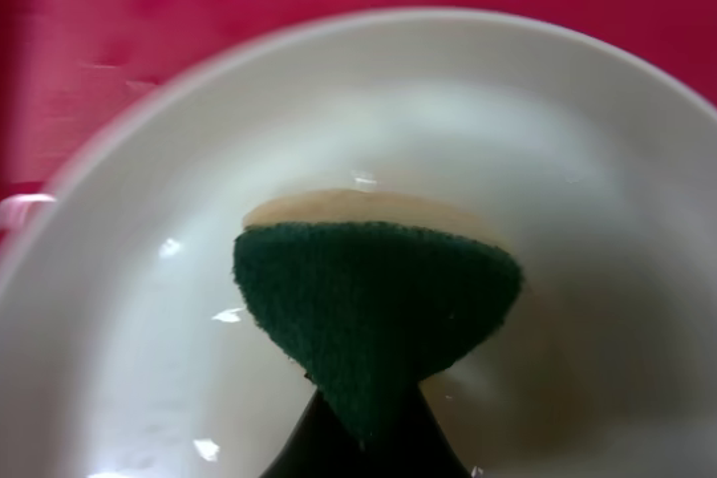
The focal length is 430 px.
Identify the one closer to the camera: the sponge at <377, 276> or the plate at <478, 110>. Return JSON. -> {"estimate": "sponge"}
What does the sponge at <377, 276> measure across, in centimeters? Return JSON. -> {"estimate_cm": 5}
